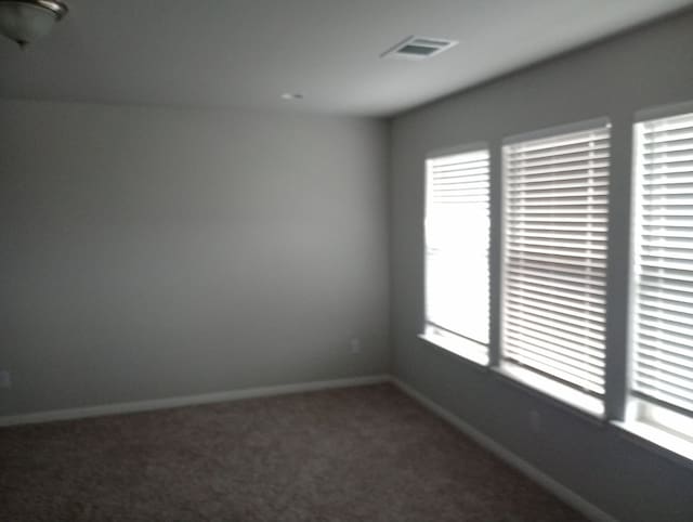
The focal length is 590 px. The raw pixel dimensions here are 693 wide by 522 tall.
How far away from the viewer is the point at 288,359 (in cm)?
522

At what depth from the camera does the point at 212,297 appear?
4.95 m

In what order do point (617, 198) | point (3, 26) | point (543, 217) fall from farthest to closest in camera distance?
point (543, 217) → point (617, 198) → point (3, 26)

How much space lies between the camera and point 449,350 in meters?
4.40

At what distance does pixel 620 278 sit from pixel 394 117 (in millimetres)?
2900

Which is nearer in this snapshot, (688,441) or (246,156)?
(688,441)

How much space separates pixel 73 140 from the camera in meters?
4.49

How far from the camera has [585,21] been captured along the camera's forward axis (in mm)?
2596

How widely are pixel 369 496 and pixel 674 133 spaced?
2458mm

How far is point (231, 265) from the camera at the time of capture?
4988 mm

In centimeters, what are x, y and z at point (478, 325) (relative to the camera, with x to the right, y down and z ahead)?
(94, 46, 418)

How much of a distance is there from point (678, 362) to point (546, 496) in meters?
1.20

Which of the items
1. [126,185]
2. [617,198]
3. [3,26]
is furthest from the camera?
[126,185]

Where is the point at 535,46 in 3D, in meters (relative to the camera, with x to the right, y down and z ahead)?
(0.96, -1.09, 2.98)

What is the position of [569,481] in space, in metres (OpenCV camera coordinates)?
(1.24, 1.23, 3.26)

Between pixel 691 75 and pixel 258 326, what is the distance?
12.2 feet

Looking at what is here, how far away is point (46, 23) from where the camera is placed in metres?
2.40

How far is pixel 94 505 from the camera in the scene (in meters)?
3.28

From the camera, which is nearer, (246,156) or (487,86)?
(487,86)

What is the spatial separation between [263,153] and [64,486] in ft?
9.49

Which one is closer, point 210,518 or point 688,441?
point 688,441

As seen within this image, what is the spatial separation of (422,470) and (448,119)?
248cm

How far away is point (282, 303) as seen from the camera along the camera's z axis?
517 centimetres
